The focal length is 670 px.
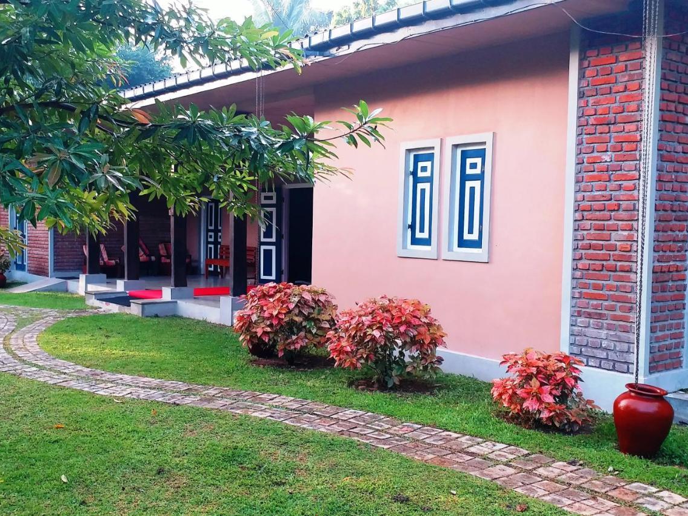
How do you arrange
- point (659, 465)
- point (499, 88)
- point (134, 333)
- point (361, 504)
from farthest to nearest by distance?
1. point (134, 333)
2. point (499, 88)
3. point (659, 465)
4. point (361, 504)

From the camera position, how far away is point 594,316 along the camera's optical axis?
6.22m

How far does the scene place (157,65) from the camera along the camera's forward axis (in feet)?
108

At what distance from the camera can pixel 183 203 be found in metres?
3.70

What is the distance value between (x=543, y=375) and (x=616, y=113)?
247cm

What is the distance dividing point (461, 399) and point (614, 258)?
1933 mm

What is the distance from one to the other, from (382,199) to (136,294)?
7172 millimetres

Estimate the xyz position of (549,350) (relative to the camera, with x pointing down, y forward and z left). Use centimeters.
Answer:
(93, 672, -207)

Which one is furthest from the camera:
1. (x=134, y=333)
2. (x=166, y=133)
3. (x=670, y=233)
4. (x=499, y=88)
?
(x=134, y=333)

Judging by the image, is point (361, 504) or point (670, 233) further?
point (670, 233)

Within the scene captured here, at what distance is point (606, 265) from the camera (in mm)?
6122

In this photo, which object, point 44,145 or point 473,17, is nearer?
point 44,145

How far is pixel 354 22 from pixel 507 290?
3.31 metres

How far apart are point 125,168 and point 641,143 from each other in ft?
15.2

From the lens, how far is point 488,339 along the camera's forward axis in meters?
7.34

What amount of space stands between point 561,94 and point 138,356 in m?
5.78

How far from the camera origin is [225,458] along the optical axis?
4632 millimetres

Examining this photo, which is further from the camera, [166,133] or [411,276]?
[411,276]

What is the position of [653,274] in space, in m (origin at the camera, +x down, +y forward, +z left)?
(0.15, 5.90, -2.75)

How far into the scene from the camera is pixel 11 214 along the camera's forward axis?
59.3ft

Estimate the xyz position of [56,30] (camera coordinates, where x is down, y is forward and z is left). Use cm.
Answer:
(-91, 271, 115)

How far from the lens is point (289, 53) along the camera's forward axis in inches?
144

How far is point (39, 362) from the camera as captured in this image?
26.4 feet
